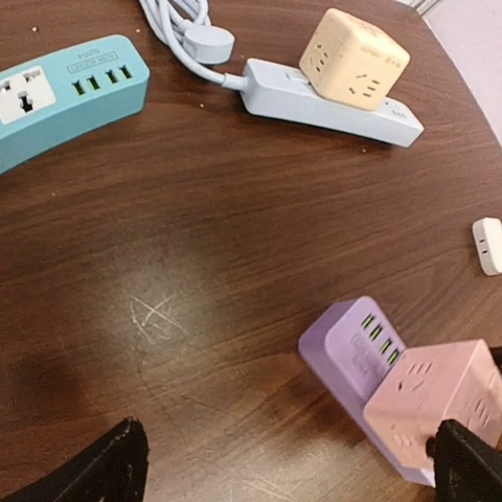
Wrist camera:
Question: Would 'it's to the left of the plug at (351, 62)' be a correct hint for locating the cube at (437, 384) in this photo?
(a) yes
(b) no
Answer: (b) no

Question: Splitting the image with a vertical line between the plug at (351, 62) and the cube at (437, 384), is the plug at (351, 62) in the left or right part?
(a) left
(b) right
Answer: (a) left

